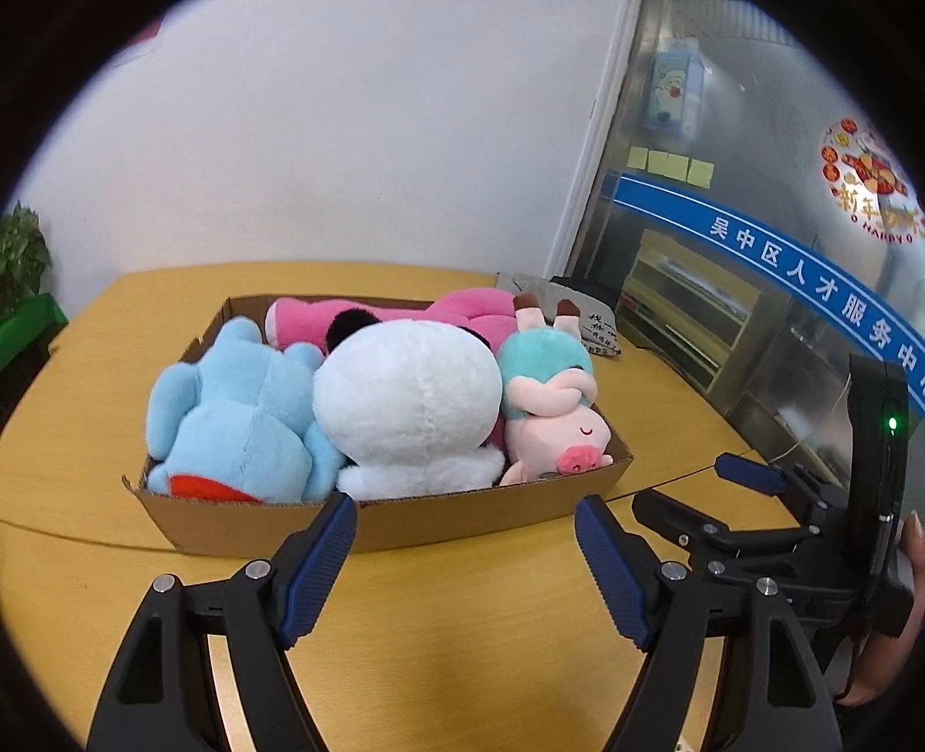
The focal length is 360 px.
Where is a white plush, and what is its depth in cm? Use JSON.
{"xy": [406, 395], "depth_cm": 25.5}
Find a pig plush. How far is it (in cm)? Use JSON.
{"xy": [554, 432], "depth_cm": 31.0}
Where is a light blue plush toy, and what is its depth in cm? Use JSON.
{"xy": [232, 429], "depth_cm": 21.8}
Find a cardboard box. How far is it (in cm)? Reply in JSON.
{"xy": [248, 531], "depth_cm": 21.4}
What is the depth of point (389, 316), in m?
0.407
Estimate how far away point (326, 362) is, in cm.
28.5
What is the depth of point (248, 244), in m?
0.731
